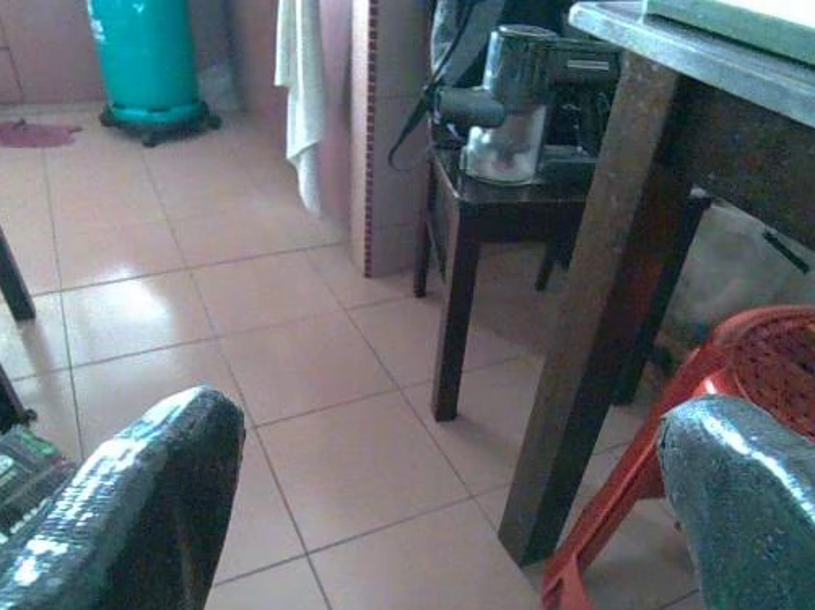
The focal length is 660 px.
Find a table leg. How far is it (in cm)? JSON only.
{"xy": [633, 212], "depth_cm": 56.6}
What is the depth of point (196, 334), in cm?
128.0
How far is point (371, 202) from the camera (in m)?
1.350
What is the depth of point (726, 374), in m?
0.586
